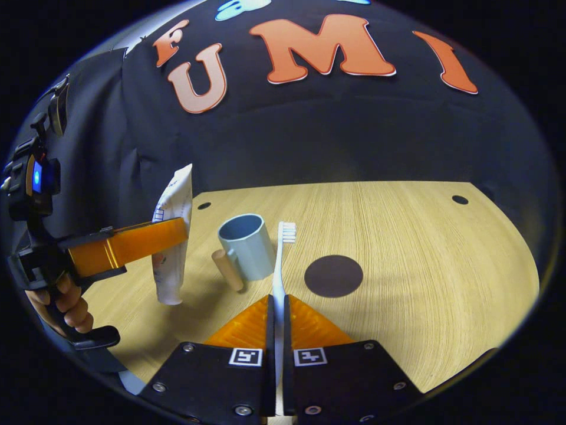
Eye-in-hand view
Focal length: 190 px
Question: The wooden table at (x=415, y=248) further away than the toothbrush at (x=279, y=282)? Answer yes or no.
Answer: Yes.

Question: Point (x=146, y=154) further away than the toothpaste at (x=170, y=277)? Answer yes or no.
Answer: Yes.

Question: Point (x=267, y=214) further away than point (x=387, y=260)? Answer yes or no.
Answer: Yes.

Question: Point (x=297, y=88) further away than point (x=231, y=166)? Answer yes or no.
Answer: No.

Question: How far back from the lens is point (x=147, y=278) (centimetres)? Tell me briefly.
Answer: That's 34.0 cm.

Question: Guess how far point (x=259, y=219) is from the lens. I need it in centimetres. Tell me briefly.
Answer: Point (x=259, y=219) sits about 30.8 cm away.

